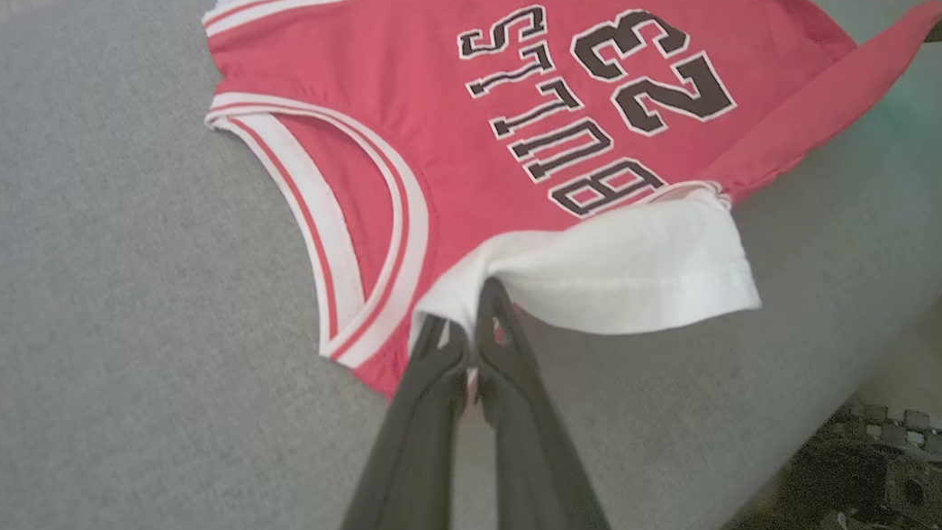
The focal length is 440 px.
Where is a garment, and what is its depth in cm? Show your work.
Location: (511, 100)
Endpoints: (270, 172), (897, 77)
Size in the image = sqrt((897 - 270)^2 + (172 - 77)^2) = 634 px
True size: about 34.8 cm
Distance = focal length * true size / size in the image = 440 * 34.8 / 634 = 24.2 cm
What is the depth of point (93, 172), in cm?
22.4
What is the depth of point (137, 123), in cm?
23.8
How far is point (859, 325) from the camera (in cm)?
26.2
